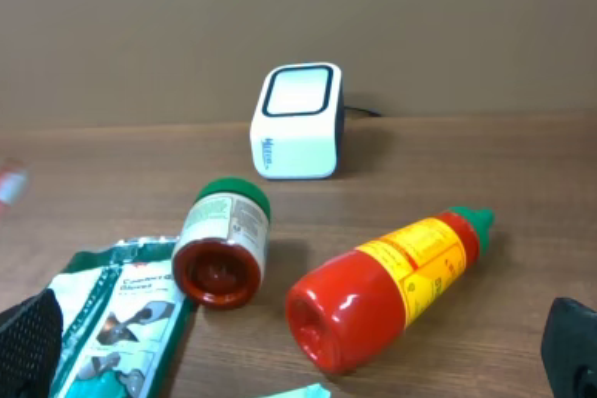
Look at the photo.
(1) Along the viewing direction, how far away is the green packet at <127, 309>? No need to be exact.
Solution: It's about 36 cm away.
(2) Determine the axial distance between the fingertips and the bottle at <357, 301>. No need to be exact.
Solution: About 14 cm, forward only.
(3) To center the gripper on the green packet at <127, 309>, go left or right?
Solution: Left, as far as I can tell.
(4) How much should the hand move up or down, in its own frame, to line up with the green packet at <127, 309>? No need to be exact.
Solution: You'd move 19 cm down.
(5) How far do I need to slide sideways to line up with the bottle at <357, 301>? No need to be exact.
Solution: Roughly 3 cm right for the bottle at <357, 301>.
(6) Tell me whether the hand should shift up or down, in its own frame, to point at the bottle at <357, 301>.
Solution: Move down.
